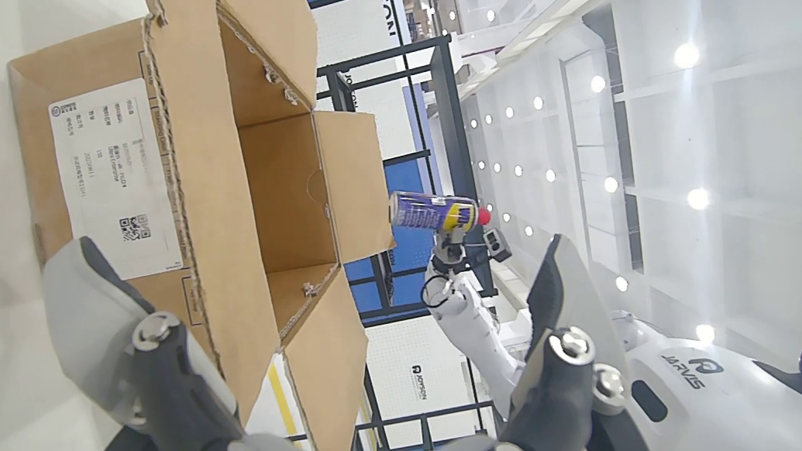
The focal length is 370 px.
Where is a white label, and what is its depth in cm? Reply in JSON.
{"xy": [112, 178], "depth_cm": 24.3}
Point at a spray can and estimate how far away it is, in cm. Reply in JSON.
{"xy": [412, 209], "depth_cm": 64.9}
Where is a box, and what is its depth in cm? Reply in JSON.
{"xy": [174, 139], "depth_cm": 12.1}
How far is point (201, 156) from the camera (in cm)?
13.9
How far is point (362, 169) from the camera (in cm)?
59.5
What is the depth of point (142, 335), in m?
0.077
